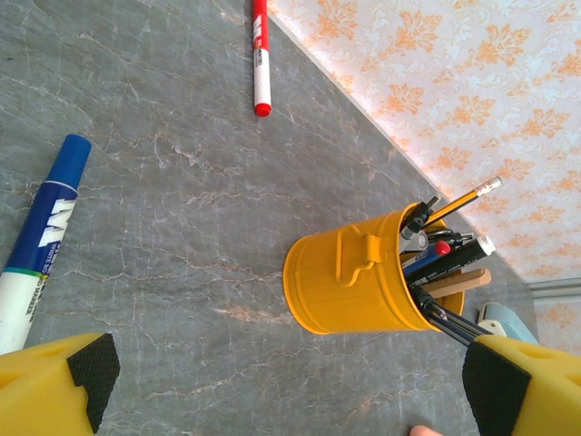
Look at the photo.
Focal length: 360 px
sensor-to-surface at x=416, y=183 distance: 53.1 cm
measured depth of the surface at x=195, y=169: 27.8 cm
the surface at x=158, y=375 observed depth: 22.2 cm
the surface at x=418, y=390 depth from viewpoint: 40.3 cm
